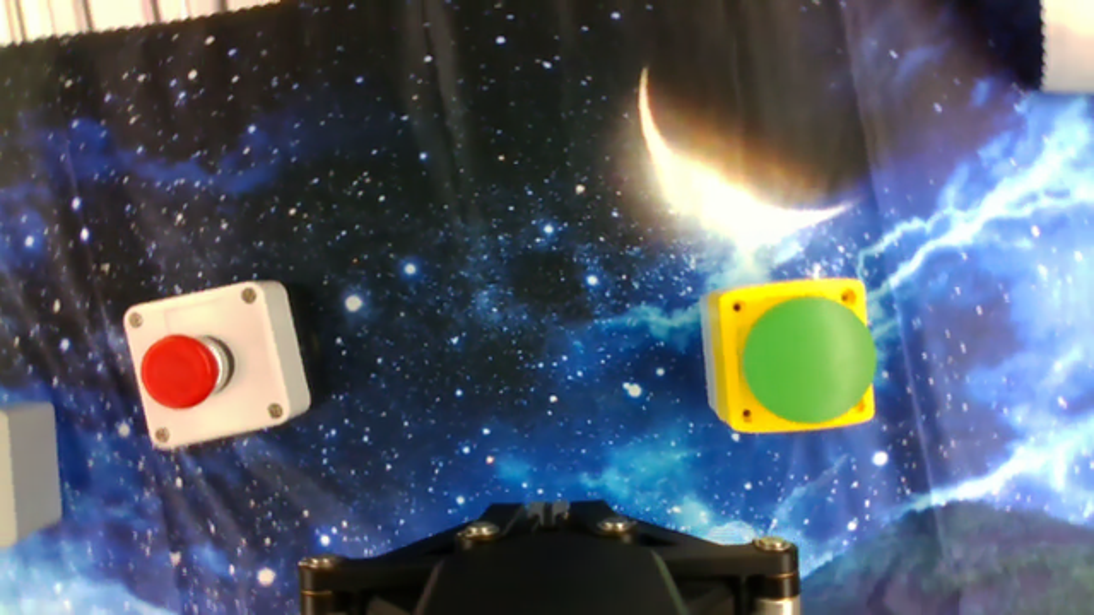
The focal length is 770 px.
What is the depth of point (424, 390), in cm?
44.6
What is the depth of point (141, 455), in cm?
44.2
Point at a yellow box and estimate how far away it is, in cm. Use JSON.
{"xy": [735, 308], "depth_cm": 38.3}
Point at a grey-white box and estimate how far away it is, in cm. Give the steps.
Location: (28, 426)
Endpoints: (30, 404), (30, 533)
Span in the image = 533 − 404 = 129 px
Physical span ≈ 7.0 cm
Depth = focal length × physical span ÷ span in the image = 770 × 7.0 ÷ 129 = 41.8 cm
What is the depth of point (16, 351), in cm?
44.7
